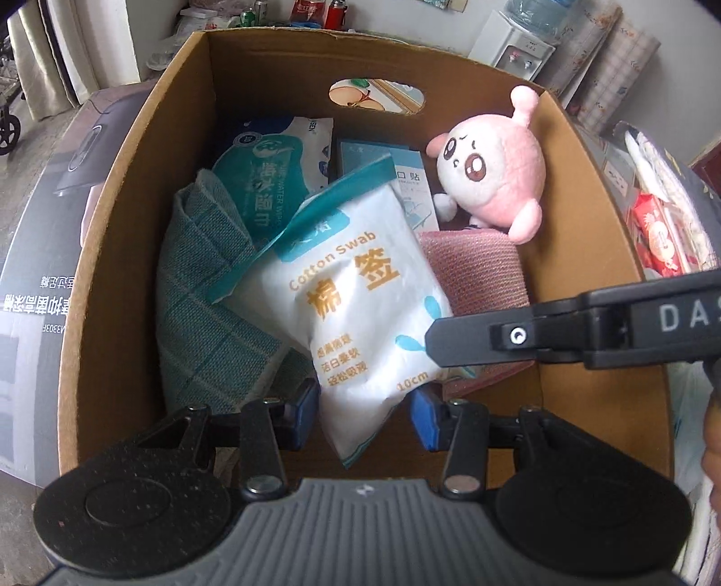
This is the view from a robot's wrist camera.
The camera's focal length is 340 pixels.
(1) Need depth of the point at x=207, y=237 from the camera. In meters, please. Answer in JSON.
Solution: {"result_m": 0.161}
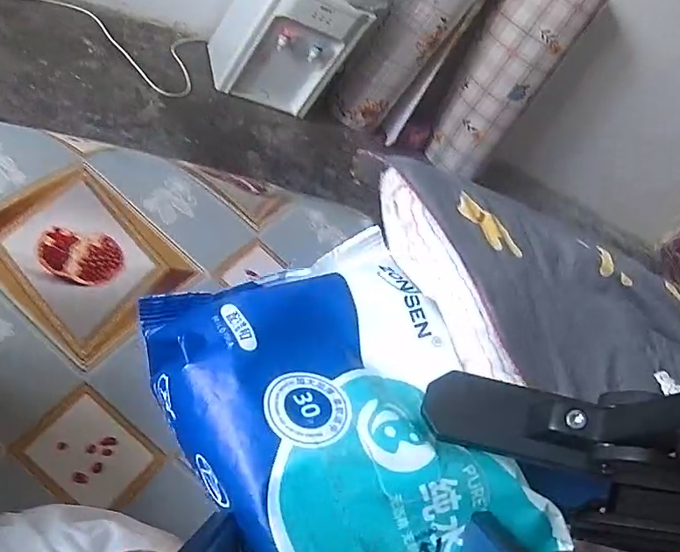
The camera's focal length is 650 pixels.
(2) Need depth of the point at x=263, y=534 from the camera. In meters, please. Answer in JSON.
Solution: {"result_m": 0.127}
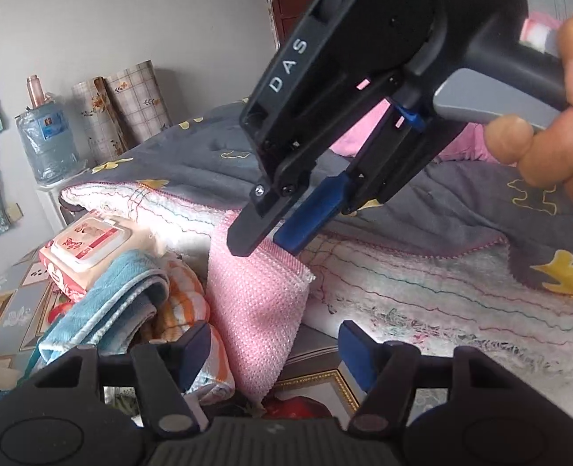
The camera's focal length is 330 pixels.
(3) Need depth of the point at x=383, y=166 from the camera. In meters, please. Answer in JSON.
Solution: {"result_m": 0.176}
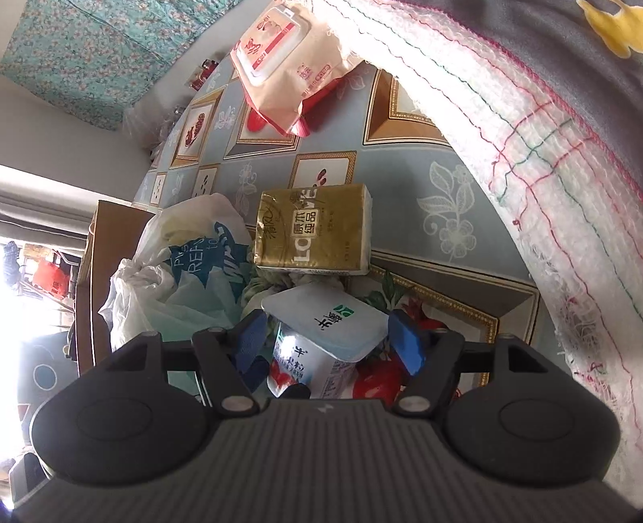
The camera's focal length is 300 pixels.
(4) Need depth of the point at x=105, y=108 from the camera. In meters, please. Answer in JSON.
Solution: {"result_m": 1.328}
